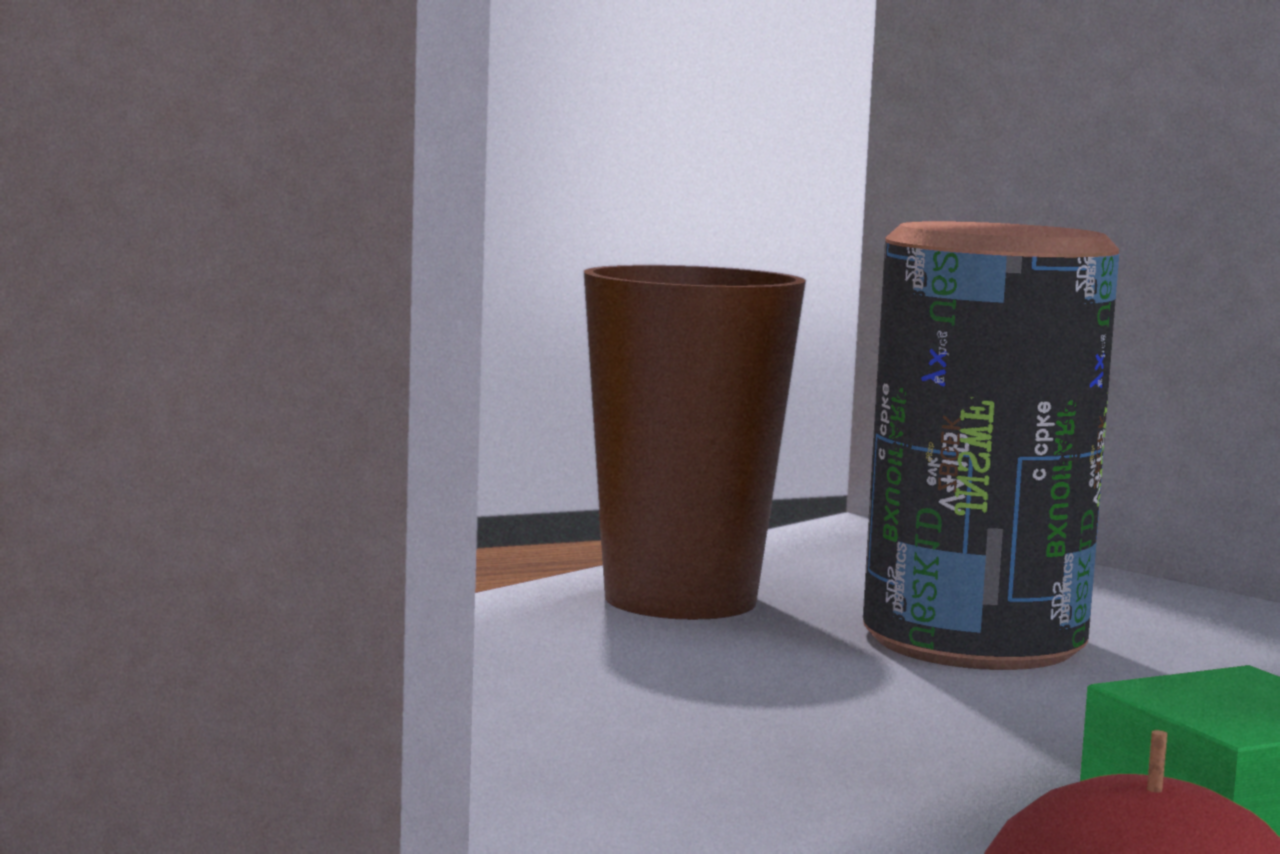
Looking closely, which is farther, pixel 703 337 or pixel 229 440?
pixel 703 337

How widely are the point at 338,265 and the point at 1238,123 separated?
0.43 m

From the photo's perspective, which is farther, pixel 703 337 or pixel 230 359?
pixel 703 337

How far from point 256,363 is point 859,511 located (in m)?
0.48

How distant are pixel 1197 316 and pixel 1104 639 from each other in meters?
0.13

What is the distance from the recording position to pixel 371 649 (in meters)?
0.29

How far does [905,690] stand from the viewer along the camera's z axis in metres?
0.54

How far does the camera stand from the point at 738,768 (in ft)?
1.55

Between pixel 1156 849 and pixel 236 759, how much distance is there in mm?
150

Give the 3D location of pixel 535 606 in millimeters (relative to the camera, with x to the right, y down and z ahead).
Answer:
(-32, 55, 611)

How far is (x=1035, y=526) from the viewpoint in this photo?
1.811 ft

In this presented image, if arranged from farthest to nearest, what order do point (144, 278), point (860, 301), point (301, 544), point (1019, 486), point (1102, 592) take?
point (860, 301), point (1102, 592), point (1019, 486), point (144, 278), point (301, 544)

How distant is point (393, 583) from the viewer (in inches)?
11.40

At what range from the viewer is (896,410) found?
56.3 centimetres

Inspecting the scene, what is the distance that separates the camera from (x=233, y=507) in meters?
0.31

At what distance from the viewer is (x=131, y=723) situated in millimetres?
340

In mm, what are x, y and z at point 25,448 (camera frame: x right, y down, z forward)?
(-109, 4, 354)
